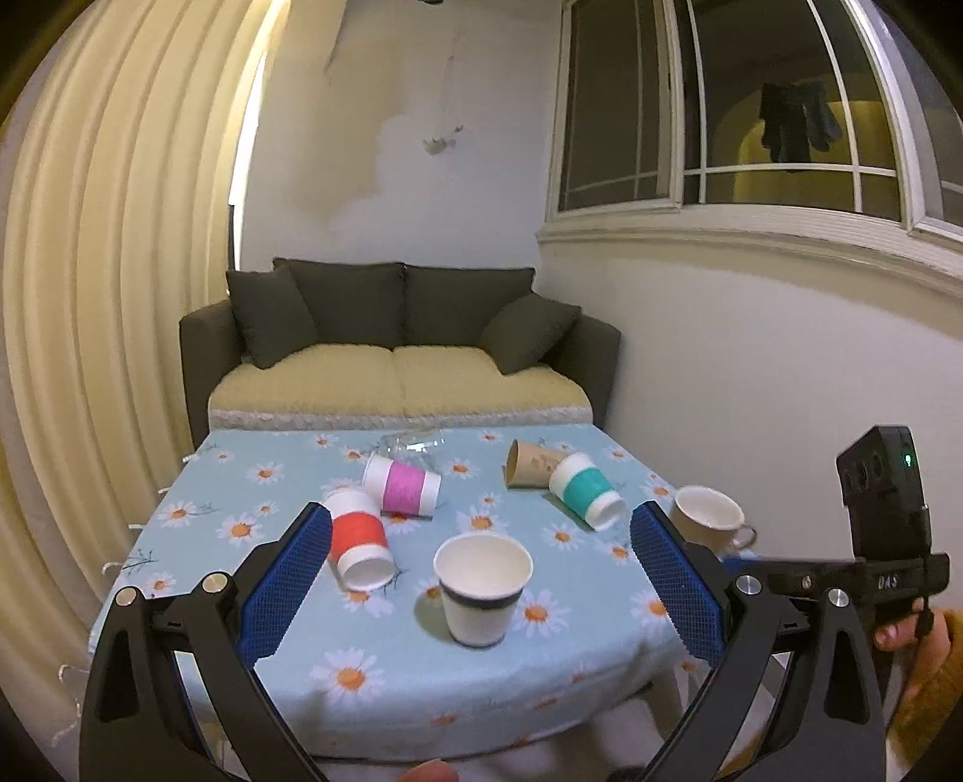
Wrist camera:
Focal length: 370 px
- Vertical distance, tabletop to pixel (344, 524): 58 mm
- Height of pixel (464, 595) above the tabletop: 85 mm
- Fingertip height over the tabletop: 215 mm
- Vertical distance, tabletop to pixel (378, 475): 60 mm
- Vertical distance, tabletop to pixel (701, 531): 58 mm
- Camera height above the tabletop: 291 mm
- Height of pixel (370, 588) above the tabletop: 0 mm
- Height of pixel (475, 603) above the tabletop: 78 mm
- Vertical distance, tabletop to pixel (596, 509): 40 mm
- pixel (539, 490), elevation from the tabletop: 0 mm
